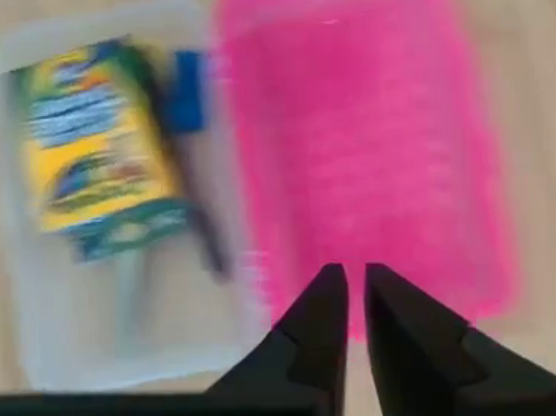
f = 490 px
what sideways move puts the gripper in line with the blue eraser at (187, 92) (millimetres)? left 84 mm
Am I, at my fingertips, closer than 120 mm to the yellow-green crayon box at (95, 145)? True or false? false
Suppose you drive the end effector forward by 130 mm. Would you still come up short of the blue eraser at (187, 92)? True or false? true
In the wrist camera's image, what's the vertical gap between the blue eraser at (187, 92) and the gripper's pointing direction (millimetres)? up 14 mm
